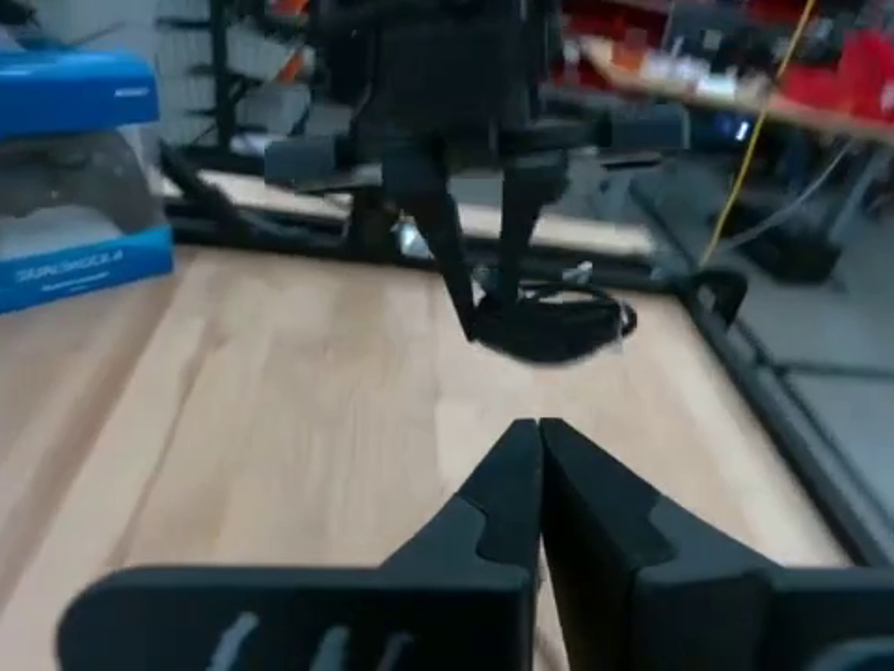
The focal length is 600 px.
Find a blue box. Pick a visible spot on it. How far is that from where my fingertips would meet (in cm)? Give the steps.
Where the fingertips would meet: pixel (532, 440), depth ~ 10.9 cm
Blue box: pixel (12, 127), depth ~ 41.6 cm
Ahead = object depth - fingertip depth = 41.6 - 10.9 = 30.7 cm
Right of the fingertips ~ -33.4 cm
Down from the fingertips ~ -16.6 cm
Distance = sqrt(ahead**2 + right**2 + down**2) = sqrt(30.7**2 + (-33.4)**2 + (-16.6)**2) = 48.3 cm
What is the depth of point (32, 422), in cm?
40.0
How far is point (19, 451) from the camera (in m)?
0.379
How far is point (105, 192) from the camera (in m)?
0.493
